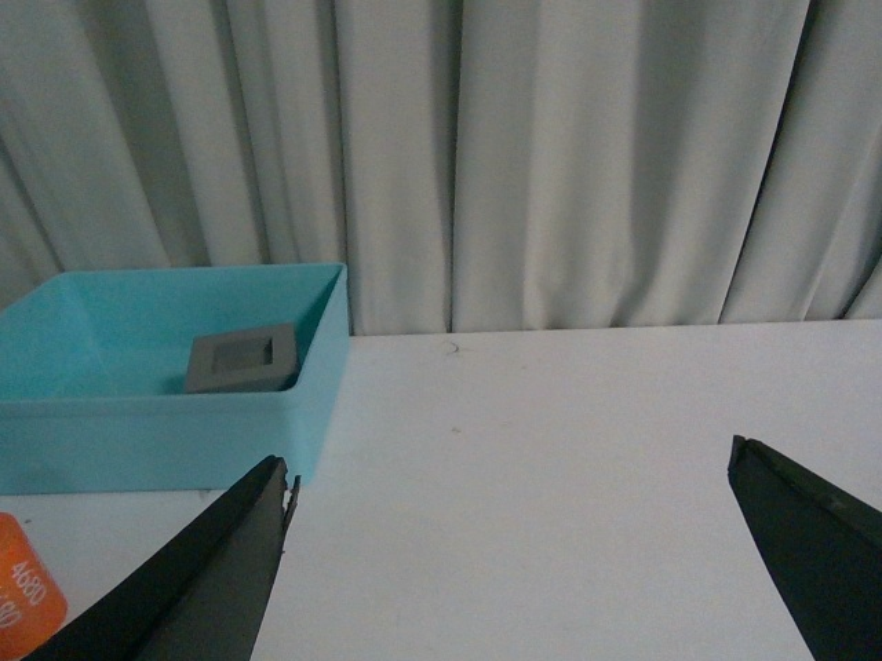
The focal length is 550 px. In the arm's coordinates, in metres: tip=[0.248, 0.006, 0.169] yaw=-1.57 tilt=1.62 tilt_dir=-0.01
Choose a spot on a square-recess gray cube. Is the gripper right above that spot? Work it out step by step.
Square-recess gray cube: at (252, 358)
Spot straight below the gripper: below the image
Offset right in the image ≈ -0.179 m
Offset up in the image ≈ 0.339 m
Image right, in the arm's axes = (cos(yaw), sin(yaw)) = (cos(-1.57), sin(-1.57)) = (0.001, -1.000)
Image up, in the arm's axes = (-sin(yaw), cos(yaw)) = (1.000, 0.001)
Move = offset right * image right + offset up * image up = -0.179 * (0.001, -1.000) + 0.339 * (1.000, 0.001) = (0.339, 0.179) m
Target = tip + move = (0.248, 0.006) + (0.339, 0.179) = (0.587, 0.185) m
Length of the move = sqrt(0.339^2 + 0.179^2) = 0.383 m
Lined up (within 0.02 m)? 0.383 >= 0.02, so no
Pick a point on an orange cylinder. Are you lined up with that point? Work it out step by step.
Orange cylinder: at (32, 599)
Spot straight below the gripper: below the image
Offset right in the image ≈ -0.263 m
Offset up in the image ≈ 0.140 m
Image right, in the arm's axes = (cos(yaw), sin(yaw)) = (cos(-1.57), sin(-1.57)) = (0.001, -1.000)
Image up, in the arm's axes = (-sin(yaw), cos(yaw)) = (1.000, 0.001)
Move = offset right * image right + offset up * image up = -0.263 * (0.001, -1.000) + 0.140 * (1.000, 0.001) = (0.140, 0.263) m
Target = tip + move = (0.248, 0.006) + (0.140, 0.263) = (0.388, 0.269) m
Length of the move = sqrt(0.140^2 + 0.263^2) = 0.298 m
Lined up (within 0.02 m)? 0.298 >= 0.02, so no
